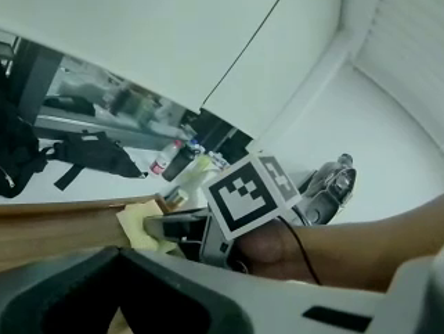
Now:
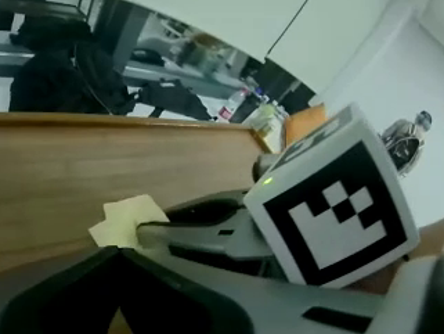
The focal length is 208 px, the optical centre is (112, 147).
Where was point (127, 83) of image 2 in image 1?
[40, 136]
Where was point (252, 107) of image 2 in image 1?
[186, 160]
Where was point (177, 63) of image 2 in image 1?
[111, 111]
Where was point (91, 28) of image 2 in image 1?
[7, 71]
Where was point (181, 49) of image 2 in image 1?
[114, 97]
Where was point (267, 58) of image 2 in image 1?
[202, 108]
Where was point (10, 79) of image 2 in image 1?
out of view
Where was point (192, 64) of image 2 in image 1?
[128, 113]
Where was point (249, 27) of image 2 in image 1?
[182, 76]
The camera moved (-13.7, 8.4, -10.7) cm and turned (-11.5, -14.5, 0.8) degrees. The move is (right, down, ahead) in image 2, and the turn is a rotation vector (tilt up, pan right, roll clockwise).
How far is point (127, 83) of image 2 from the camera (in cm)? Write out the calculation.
Match in image 1: (40, 136)
Lens distortion: small
With the camera's turn undone = (40, 136) rotated by (11.5, 14.5, -0.8) degrees = (94, 95)
Parallax in x = 94 − 127 = -33 px
Pixels from centre = 94 − 112 = -18 px
Depth = (focal length × move right − pixels from centre × move ahead) / parallax = (208 × (-13.7) − (-18) × (-10.7)) / (-33) = (-2849.6 − 192.6) / (-33) = -3042.2 / (-33) = 92.2 cm
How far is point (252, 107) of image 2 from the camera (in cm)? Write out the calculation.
Match in image 1: (186, 160)
Lens distortion: too large to triangulate
Estimated depth ≈ 100.8 cm
